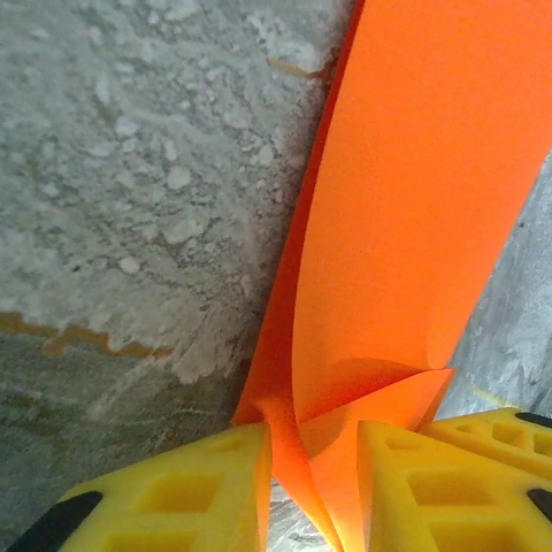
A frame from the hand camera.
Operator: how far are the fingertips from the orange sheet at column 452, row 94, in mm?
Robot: about 78 mm
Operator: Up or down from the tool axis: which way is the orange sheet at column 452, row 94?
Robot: up
